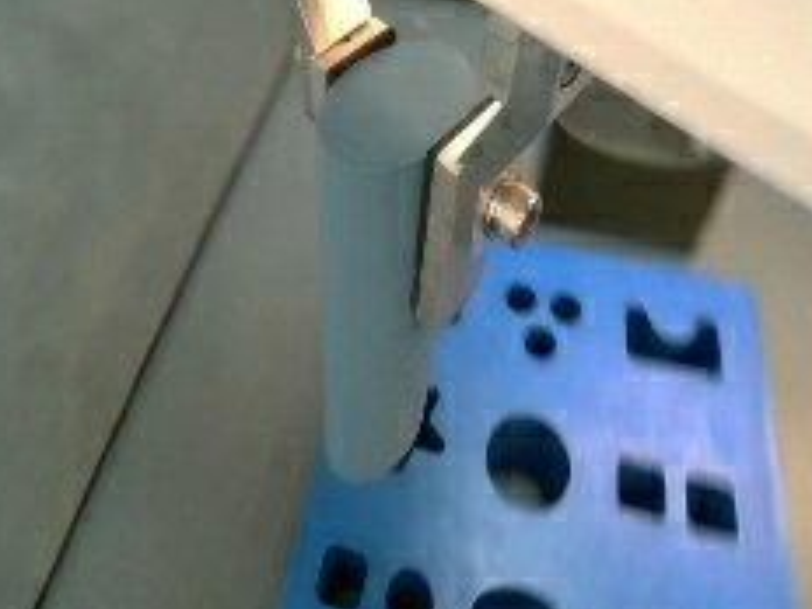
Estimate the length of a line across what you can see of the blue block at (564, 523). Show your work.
True size ≈ 23.1 cm
Edges: (306, 523), (782, 523)
Size in the image = 782 - 306 = 476 px
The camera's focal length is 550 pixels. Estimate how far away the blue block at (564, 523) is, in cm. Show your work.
Distance = focal length × true size / size in the image = 550 × 23.1 / 476 = 26.7 cm
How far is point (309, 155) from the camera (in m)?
0.48
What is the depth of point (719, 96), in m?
0.06
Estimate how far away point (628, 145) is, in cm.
40.8
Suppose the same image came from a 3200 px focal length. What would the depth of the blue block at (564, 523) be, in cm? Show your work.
Distance = focal length × true size / size in the image = 3200 × 23.1 / 476 = 155.3 cm
